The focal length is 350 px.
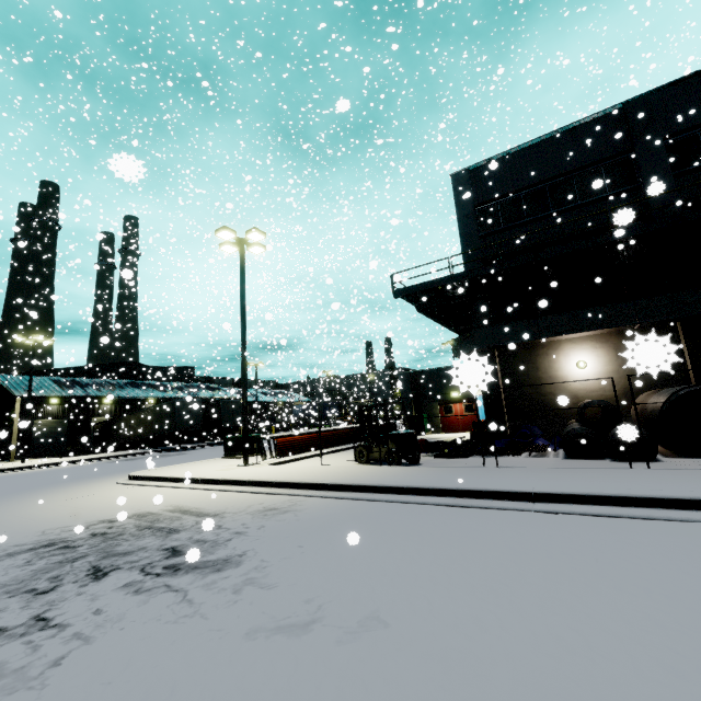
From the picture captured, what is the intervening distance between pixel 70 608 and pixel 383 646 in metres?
3.63

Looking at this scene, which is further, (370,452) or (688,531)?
(370,452)

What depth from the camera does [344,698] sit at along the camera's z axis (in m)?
2.39

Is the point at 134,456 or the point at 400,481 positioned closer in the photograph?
the point at 400,481

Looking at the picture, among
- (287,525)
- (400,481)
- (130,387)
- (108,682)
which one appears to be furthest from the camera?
(130,387)

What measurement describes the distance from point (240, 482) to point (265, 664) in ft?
27.7

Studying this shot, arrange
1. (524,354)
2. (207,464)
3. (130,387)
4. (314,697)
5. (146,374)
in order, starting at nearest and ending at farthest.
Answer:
(314,697), (207,464), (524,354), (130,387), (146,374)

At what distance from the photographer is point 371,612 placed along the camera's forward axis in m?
3.42

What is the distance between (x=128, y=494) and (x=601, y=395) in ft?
61.7

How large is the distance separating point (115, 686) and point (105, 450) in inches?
1666

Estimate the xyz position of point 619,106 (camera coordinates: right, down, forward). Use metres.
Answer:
(12.53, -11.35, 16.33)

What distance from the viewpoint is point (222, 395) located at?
156 feet

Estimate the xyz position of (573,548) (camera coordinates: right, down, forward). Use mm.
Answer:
(2896, 2569, 4555)

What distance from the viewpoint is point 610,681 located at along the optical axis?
2367mm

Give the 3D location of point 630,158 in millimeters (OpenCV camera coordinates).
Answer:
(12812, -8801, 16047)

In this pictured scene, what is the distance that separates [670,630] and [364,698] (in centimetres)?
254

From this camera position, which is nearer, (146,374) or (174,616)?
(174,616)

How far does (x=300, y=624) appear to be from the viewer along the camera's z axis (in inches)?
130

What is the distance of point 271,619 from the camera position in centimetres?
342

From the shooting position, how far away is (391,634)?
306 cm

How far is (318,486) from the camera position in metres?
9.16

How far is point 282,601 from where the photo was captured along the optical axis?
3742mm

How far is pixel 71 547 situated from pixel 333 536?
186 inches
